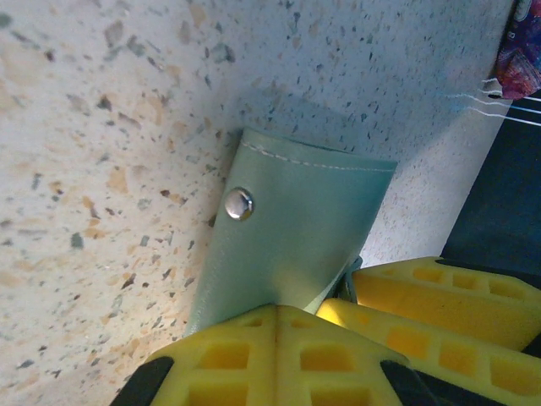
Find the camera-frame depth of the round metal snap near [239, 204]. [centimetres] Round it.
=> The distance from the camera to the round metal snap near [239, 204] is 7 cm.
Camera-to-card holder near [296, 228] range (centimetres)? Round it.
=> The card holder near [296, 228] has a depth from the camera of 8 cm.
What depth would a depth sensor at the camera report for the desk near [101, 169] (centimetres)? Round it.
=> The desk near [101, 169] appears at a camera distance of 5 cm.
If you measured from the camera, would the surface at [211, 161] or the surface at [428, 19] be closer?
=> When the surface at [211, 161] and the surface at [428, 19] are compared by distance to the camera, the closer is the surface at [211, 161].
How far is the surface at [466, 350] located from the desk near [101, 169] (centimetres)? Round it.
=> The distance separating the surface at [466, 350] and the desk near [101, 169] is roughly 9 cm.
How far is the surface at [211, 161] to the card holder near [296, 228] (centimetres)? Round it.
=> The vector from the surface at [211, 161] to the card holder near [296, 228] has a length of 3 cm.
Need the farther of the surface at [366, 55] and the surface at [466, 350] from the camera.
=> Measured from the camera, the farther of the surface at [366, 55] and the surface at [466, 350] is the surface at [366, 55].
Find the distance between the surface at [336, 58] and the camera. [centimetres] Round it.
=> The surface at [336, 58] is at a depth of 9 cm.
